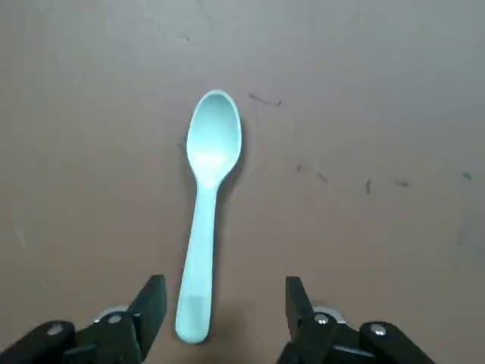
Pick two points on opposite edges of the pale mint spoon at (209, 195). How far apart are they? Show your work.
Real size ≈ 15.3 cm
Edge pixels: (196, 343), (219, 90)
Apparent size = √((219 - 196)² + (343 - 90)²) = 254 px
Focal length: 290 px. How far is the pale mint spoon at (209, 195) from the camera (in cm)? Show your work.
Depth = focal length · real size / apparent size = 290 · 15.3 / 254 = 17.5 cm
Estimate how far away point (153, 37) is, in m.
0.184
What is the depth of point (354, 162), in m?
0.174
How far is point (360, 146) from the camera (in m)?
0.173
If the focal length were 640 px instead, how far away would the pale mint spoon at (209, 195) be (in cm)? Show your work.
Depth = focal length · real size / apparent size = 640 · 15.3 / 254 = 38.6 cm
